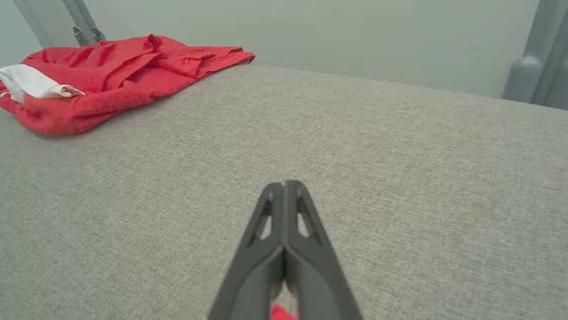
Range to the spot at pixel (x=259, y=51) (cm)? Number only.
66.8
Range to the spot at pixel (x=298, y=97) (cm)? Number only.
31.3
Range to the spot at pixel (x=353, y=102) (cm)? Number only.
29.9
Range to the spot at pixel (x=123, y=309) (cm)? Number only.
18.9
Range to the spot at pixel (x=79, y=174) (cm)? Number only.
27.7
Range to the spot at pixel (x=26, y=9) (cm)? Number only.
71.0
